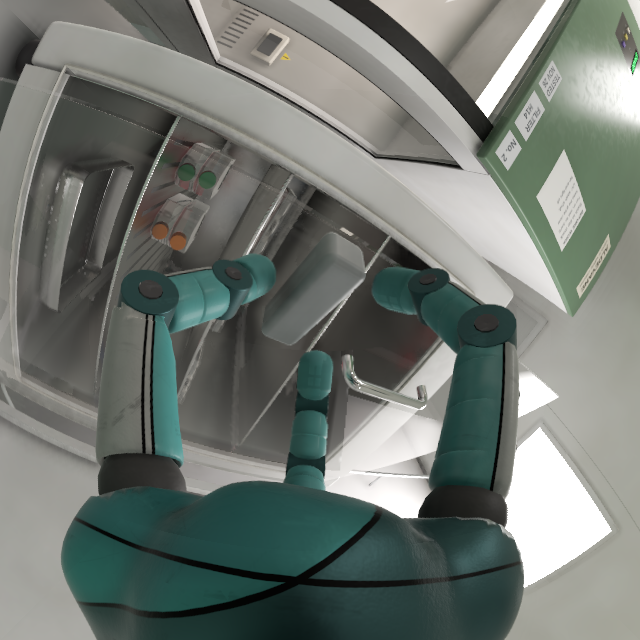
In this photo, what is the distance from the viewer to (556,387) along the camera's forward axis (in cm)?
94.6

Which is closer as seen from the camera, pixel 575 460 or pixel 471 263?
pixel 471 263

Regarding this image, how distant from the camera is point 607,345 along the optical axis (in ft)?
2.587

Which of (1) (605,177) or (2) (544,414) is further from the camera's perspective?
(2) (544,414)

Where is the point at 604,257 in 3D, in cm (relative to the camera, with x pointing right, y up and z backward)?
(99.3, 21.8, -66.7)

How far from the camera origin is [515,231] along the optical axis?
0.596 meters

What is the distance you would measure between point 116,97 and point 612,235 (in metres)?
1.367

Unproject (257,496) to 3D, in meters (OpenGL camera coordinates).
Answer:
(-0.007, -0.020, -0.029)

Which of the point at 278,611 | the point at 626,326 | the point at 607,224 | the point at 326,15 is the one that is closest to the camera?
the point at 278,611

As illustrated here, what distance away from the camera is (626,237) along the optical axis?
0.777 m

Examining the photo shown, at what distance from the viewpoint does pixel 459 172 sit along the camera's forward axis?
53.2 cm

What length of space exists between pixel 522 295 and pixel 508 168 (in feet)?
3.639

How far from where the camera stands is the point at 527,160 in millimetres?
403

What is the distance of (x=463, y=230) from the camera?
1063mm

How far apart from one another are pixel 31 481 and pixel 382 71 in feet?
2.885

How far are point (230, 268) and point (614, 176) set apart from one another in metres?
1.070

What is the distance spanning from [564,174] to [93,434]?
1.352 meters

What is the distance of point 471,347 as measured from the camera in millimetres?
72

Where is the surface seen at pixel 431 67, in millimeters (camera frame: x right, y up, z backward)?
(170, 385, -308)

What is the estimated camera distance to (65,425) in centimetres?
55.8

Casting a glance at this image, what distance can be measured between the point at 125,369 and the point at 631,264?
5.187 ft

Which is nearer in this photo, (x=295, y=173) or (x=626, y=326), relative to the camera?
(x=295, y=173)

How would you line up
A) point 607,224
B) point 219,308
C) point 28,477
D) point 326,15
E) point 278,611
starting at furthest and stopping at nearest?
point 607,224
point 28,477
point 326,15
point 219,308
point 278,611
